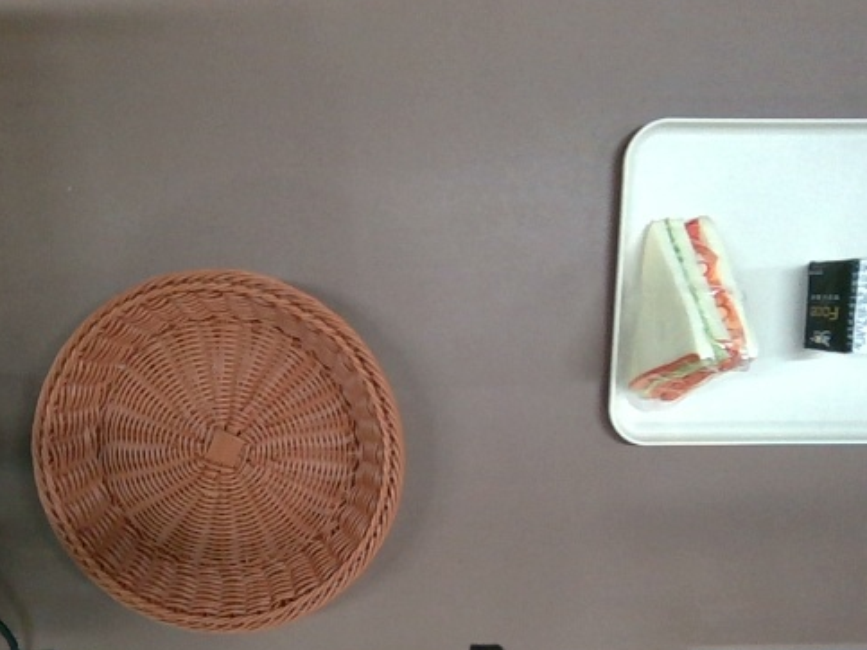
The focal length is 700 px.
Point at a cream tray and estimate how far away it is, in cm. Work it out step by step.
Position in the image: (823, 406)
Edges: (768, 121), (768, 444)
Apparent span = 444 - 121 = 323 px
Real span ≈ 26.9 cm
Distance = focal length · real span / apparent span = 700 · 26.9 / 323 = 58.3 cm
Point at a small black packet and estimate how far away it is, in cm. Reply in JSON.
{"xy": [842, 306], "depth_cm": 54.4}
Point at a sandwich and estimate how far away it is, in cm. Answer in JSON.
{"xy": [695, 307], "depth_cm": 50.9}
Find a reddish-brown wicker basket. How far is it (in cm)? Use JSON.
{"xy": [218, 449], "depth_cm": 59.1}
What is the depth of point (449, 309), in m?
0.59
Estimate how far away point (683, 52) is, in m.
0.55
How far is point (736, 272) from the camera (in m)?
0.58
